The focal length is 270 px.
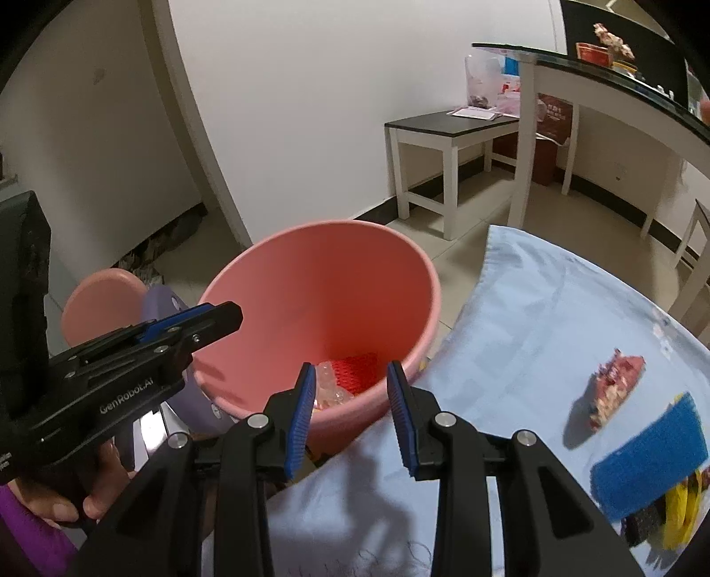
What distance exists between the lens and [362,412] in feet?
0.514

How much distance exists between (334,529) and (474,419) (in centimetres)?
11.7

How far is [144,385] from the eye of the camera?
73 millimetres

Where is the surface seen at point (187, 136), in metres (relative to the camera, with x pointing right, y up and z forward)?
(-1.094, 1.088, 1.300)

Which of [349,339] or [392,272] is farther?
[349,339]

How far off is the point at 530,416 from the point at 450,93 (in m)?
1.435

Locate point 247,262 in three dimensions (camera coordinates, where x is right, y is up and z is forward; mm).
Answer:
(-117, 44, 284)

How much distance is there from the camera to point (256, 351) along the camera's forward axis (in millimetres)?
310

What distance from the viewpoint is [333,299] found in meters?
0.347

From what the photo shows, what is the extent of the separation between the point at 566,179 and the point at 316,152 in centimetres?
145.4

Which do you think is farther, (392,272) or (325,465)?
(392,272)

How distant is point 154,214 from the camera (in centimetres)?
146.5

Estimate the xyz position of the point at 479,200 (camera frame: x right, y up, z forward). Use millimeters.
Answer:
(649, 522, 1233)

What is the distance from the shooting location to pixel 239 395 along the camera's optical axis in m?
0.225

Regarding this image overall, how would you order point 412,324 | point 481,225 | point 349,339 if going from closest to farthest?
point 412,324 < point 349,339 < point 481,225

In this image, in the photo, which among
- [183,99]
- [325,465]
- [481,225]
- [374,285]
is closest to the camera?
[325,465]

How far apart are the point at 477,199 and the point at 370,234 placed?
4.039 feet

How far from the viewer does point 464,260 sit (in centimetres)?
95.7

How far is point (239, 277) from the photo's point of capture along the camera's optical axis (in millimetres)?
280

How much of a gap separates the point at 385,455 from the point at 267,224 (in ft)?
2.704

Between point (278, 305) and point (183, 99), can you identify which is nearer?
point (278, 305)

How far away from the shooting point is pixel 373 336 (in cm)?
34.5

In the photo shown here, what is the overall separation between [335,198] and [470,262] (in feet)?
1.810
